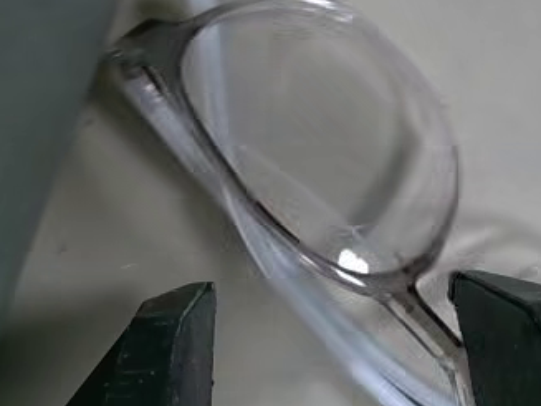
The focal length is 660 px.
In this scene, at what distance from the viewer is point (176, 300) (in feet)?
0.314

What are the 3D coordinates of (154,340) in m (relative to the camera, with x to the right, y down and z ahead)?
(-0.014, 0.017, 0.078)

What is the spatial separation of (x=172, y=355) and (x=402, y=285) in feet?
0.194

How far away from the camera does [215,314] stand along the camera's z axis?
11.9 centimetres

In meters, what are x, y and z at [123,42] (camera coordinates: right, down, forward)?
(-0.025, -0.027, 0.111)

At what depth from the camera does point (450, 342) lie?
0.122 m

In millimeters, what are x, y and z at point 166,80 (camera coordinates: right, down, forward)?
(-18, -21, 112)

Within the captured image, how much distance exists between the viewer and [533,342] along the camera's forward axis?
3.02 inches

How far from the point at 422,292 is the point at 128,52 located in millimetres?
70

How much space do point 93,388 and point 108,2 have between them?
0.216ft

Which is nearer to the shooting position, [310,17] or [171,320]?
[171,320]

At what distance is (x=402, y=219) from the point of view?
0.126 metres

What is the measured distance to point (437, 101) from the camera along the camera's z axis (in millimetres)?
131

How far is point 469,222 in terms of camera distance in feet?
0.437

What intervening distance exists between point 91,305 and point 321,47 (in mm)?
63

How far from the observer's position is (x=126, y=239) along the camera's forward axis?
114 millimetres

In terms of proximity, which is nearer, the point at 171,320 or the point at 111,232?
the point at 171,320

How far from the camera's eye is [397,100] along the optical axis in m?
0.128

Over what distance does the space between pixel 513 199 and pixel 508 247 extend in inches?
0.40

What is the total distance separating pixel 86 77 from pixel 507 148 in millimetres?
84
